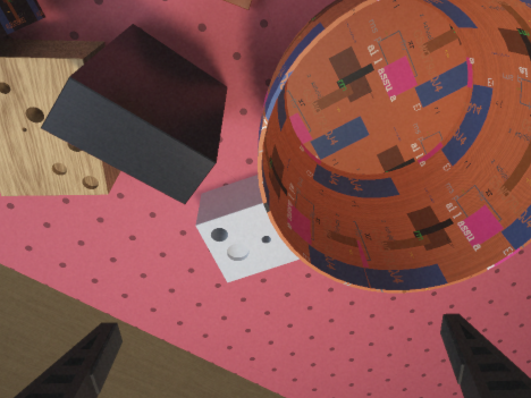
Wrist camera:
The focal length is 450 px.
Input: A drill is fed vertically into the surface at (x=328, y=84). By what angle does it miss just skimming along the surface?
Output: 90 degrees
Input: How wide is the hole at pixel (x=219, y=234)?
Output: 2 centimeters
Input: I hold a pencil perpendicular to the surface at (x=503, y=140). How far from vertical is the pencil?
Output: 77 degrees
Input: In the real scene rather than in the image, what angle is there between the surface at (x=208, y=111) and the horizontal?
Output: 90 degrees
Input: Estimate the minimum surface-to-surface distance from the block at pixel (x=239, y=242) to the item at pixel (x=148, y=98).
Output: 8 centimeters
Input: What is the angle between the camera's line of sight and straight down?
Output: 32 degrees
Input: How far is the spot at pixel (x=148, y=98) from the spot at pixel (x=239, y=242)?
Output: 20 centimeters
